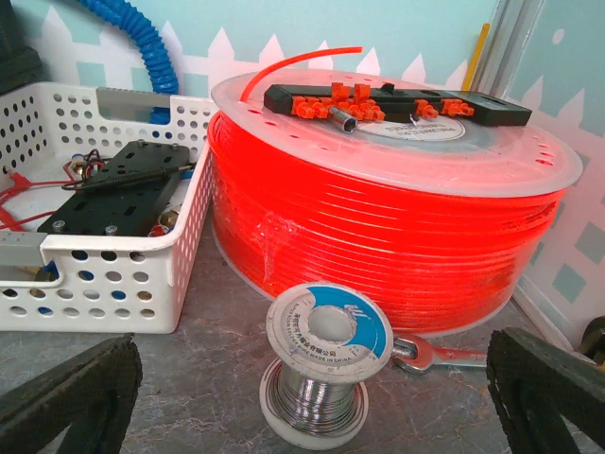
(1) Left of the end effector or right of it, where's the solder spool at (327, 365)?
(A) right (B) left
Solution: A
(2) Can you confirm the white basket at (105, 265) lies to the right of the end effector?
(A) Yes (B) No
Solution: B
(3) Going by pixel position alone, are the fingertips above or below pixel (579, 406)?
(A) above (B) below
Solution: A
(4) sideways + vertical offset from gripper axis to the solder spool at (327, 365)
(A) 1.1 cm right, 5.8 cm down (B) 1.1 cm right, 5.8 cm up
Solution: A
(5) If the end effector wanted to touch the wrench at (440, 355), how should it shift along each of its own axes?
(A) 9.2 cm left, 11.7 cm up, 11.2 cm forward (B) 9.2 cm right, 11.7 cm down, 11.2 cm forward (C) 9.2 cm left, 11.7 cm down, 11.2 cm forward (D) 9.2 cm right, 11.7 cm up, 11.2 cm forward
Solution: B
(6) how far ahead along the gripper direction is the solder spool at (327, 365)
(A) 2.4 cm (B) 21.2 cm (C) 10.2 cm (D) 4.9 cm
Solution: D
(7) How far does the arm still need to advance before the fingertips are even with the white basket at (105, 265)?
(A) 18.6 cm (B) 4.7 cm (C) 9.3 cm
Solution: C
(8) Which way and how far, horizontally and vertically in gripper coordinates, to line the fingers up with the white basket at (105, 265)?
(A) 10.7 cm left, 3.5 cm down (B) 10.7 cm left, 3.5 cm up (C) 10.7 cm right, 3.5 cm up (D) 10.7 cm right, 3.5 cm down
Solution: A
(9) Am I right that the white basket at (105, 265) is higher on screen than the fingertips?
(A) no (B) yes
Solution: B
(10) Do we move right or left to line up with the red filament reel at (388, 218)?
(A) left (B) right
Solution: B
